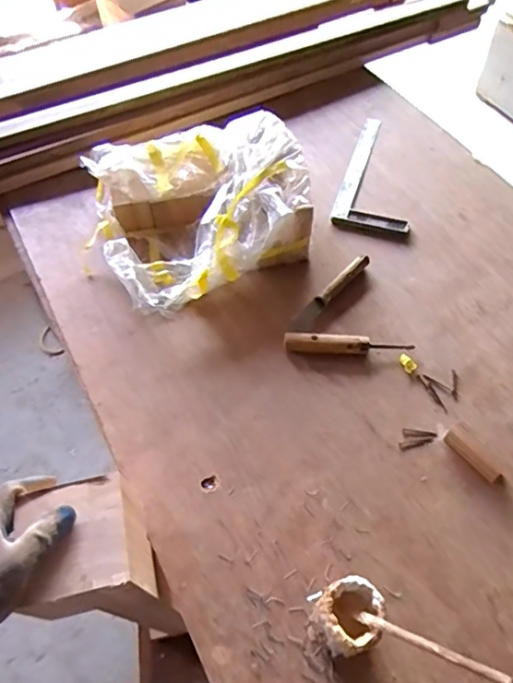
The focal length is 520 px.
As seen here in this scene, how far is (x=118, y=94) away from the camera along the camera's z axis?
1.032 metres

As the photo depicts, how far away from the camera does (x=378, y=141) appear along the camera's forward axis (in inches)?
40.75

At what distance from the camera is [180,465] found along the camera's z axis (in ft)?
2.272

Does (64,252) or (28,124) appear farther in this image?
(28,124)

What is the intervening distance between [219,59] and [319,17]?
12.07 inches

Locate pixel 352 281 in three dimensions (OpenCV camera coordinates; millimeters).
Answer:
(154, -95, 841)

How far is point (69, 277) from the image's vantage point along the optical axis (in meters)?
0.889

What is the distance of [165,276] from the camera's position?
85.1 centimetres

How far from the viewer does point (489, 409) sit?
2.366ft

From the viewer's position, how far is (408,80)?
84.71 inches

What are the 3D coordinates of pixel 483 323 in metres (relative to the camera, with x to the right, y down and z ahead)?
(0.347, -0.026, 0.804)

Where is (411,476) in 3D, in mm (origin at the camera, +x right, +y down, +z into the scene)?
(201, 175, 672)

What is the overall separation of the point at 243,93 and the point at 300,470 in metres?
0.783

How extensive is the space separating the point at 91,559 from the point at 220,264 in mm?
478

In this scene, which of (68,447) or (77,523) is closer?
(77,523)

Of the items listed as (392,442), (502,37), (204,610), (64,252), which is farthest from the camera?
(502,37)

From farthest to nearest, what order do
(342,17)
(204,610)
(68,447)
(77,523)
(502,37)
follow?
(502,37)
(68,447)
(342,17)
(204,610)
(77,523)

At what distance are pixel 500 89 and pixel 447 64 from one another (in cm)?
23.9

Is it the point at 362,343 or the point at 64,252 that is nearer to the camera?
the point at 362,343

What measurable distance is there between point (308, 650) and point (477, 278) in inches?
23.83

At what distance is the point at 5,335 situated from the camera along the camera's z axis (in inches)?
72.34

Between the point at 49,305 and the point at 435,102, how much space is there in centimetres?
188.7

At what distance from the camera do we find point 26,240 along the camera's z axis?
0.938 meters
